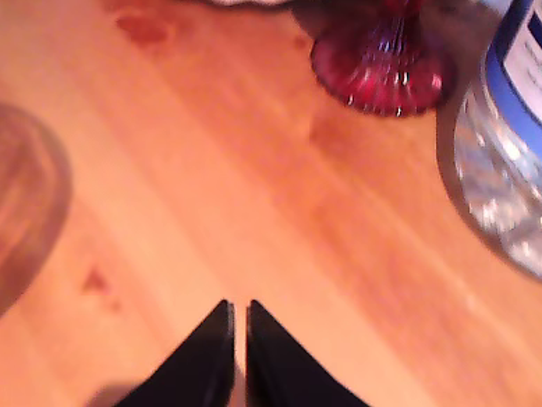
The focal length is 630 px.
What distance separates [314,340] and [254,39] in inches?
8.42

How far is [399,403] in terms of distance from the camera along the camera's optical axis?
0.283 m

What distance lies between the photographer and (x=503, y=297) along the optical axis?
320 mm

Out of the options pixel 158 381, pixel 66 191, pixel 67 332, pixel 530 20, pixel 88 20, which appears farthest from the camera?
pixel 88 20

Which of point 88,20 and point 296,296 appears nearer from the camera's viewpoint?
point 296,296

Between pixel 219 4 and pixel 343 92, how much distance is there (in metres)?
0.118

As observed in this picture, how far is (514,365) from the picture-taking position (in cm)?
29.9

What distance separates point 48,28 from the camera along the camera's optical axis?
0.407m

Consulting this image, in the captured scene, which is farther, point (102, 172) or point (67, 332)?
point (102, 172)

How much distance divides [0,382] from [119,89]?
0.185 metres

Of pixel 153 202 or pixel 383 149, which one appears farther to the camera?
pixel 383 149

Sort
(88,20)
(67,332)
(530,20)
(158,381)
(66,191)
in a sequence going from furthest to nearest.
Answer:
(88,20) > (66,191) > (67,332) > (530,20) > (158,381)

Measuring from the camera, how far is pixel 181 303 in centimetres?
29.9

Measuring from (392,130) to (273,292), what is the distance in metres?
0.132

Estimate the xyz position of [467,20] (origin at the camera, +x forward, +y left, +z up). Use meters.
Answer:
(0.439, -0.133, 0.125)

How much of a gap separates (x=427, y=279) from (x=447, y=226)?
0.120 ft

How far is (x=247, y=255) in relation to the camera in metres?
0.318

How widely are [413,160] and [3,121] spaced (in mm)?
236

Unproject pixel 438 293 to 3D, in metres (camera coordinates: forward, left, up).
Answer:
(0.317, -0.081, -0.044)

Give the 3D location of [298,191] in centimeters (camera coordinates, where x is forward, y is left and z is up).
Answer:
(34.6, -1.5, 0.6)

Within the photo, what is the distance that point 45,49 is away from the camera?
0.395m

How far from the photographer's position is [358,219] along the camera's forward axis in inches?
13.34

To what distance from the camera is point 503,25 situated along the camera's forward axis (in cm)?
28.3
